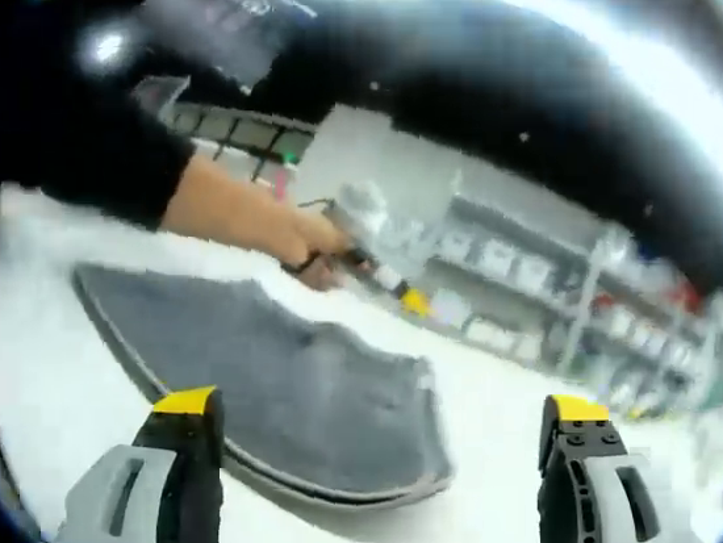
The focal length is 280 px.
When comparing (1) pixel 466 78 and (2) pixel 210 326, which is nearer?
(2) pixel 210 326

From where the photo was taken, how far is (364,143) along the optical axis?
2.88m

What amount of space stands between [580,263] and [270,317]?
2.73 meters

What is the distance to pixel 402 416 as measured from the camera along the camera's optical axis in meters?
0.24

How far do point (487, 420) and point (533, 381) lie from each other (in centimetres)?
58.7

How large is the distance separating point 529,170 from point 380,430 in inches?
123.19

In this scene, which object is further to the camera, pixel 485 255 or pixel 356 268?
pixel 485 255

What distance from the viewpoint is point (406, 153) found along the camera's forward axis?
282.6cm

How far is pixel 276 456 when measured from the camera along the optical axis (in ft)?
0.43

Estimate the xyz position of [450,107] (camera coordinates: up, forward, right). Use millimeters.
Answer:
(1674, 2378, 884)

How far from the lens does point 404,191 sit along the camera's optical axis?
280.0 centimetres

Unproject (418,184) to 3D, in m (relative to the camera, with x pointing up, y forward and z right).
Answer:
(0.909, 2.780, 0.593)

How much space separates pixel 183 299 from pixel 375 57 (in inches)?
117.13

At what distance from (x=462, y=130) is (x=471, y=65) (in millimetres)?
819

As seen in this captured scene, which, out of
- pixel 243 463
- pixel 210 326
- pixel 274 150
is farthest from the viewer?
pixel 274 150

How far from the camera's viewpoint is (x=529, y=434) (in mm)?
282

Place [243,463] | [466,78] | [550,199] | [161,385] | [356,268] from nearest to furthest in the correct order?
[243,463]
[161,385]
[356,268]
[466,78]
[550,199]

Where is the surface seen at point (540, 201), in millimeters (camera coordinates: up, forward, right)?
(762, 2521, 1947)

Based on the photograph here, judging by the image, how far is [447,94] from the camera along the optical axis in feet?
7.37

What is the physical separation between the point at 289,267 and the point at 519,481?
353 millimetres

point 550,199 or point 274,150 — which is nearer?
point 550,199

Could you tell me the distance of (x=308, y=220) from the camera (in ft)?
1.07

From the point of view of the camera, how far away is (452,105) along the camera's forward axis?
7.700 ft
